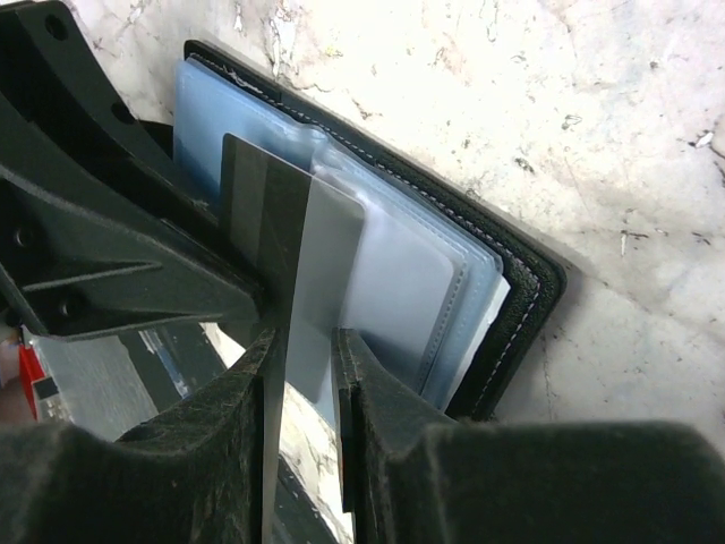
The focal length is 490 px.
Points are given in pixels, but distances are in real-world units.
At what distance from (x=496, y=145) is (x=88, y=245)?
0.128m

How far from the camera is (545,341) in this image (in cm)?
11.4

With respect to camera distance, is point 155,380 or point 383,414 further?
point 155,380

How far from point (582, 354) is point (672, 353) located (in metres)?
0.017

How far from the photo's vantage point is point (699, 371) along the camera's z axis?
0.093 meters

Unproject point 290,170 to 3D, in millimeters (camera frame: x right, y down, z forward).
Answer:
(-21, -30, 144)

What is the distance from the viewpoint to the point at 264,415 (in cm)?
9.9

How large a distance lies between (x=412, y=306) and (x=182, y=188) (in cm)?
9.1

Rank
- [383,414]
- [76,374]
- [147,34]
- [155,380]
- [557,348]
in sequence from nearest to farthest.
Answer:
[383,414] < [557,348] < [147,34] < [155,380] < [76,374]

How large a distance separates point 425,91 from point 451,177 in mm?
22

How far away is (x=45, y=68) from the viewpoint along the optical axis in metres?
0.151

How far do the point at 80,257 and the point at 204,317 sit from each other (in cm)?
4.5

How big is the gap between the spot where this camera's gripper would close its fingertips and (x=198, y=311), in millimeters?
42

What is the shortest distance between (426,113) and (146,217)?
0.295 feet

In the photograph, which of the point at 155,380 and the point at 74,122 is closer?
the point at 74,122

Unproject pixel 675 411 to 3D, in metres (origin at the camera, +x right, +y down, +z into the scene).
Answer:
(0.061, 0.027, 0.098)

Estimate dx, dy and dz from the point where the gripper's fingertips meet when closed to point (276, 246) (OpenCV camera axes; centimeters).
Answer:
(-1.2, -2.8, 1.0)

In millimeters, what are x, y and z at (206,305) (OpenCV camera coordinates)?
(-52, 11, 160)

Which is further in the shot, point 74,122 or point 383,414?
point 74,122

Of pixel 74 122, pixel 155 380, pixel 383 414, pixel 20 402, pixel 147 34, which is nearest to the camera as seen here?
pixel 383 414

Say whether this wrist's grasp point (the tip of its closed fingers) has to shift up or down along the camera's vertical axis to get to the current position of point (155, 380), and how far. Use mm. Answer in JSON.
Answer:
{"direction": "down", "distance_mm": 54}

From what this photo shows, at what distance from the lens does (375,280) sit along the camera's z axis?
0.451ft

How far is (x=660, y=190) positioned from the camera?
0.090 m

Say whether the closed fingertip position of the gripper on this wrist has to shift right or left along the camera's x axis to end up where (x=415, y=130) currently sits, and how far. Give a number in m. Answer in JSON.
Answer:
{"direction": "right", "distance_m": 0.029}

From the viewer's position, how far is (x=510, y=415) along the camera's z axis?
0.127 metres

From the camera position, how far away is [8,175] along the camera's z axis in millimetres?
129

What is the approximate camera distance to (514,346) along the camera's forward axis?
112 mm
